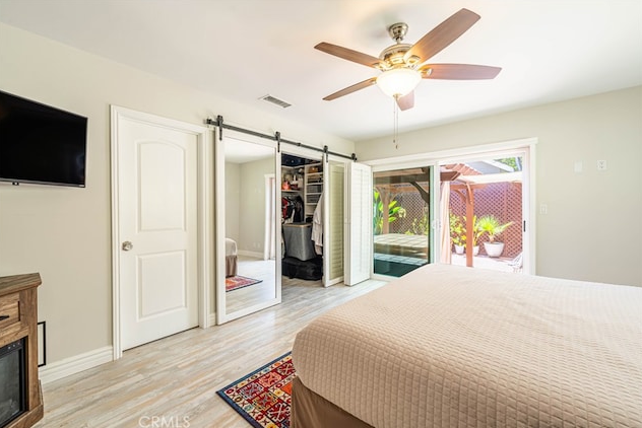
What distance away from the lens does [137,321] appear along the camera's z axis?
7.65 feet

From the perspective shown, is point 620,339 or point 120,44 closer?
point 620,339

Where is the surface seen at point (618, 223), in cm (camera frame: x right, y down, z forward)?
(297, 10, 269)

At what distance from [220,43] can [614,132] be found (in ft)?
12.4

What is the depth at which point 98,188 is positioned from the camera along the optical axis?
2.06 meters

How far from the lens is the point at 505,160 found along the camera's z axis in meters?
5.84

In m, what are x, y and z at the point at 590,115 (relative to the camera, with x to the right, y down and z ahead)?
(2.82, -1.03, 2.81)

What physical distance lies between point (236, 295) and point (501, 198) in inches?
259

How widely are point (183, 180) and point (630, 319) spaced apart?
321 cm

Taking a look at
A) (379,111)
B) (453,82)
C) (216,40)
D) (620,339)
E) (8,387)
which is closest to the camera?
(620,339)

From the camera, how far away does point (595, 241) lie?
9.15 feet

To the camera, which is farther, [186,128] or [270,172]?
[270,172]

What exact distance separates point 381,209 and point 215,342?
10.7ft

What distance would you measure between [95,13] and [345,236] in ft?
11.7

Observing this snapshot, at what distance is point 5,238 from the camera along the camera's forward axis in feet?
5.56

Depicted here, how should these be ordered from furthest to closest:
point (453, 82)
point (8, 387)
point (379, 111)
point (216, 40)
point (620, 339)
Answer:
point (379, 111) > point (453, 82) > point (216, 40) > point (8, 387) > point (620, 339)

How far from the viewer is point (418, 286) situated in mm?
1792

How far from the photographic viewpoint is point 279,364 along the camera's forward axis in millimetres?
2053

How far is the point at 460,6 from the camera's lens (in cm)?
157

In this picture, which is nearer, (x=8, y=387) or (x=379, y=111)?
(x=8, y=387)

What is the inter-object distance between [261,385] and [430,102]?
3.13m

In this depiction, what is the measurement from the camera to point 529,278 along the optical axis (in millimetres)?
2004

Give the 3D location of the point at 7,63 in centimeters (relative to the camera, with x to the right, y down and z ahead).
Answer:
(-200, -96, 171)
